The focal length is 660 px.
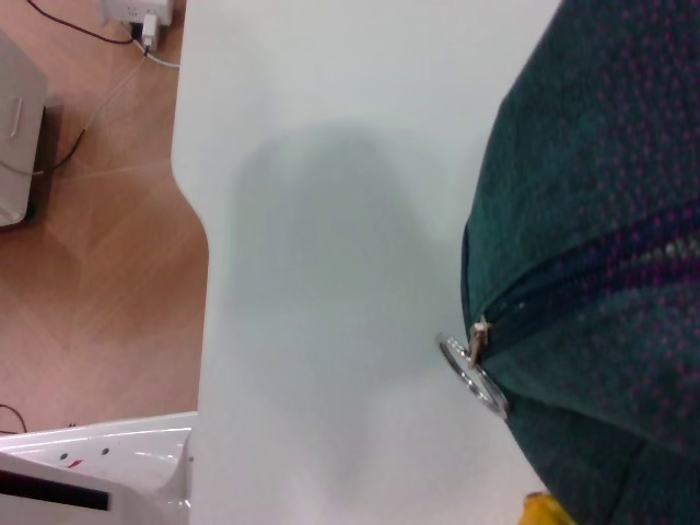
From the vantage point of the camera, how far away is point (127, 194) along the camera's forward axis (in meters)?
1.31

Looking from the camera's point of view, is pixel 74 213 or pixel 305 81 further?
pixel 74 213

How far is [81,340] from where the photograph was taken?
1210 mm

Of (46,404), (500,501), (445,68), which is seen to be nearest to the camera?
(500,501)

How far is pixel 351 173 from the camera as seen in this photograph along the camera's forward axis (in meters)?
0.32

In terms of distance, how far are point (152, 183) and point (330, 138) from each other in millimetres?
1055

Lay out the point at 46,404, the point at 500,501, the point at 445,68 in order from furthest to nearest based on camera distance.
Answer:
the point at 46,404
the point at 445,68
the point at 500,501

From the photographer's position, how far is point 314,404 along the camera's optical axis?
0.921 feet

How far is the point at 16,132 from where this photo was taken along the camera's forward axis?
1.32 m

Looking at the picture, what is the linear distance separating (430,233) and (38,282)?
1.17 m

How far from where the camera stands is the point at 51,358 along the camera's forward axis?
3.968 ft

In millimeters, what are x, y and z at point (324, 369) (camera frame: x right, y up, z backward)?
(-14, -45, -286)

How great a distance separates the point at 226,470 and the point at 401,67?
21.4cm

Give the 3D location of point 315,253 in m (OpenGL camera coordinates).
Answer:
(-0.020, 0.005, -0.309)

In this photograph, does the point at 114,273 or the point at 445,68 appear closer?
the point at 445,68

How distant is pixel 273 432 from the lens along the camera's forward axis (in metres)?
0.28

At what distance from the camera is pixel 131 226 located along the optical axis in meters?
1.28

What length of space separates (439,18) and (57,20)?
56.97 inches

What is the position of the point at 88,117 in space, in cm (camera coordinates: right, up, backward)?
(-56.7, 31.0, -140.8)

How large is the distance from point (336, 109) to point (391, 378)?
143 millimetres

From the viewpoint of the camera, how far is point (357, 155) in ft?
1.07

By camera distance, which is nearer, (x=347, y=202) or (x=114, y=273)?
(x=347, y=202)

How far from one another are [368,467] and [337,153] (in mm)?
151
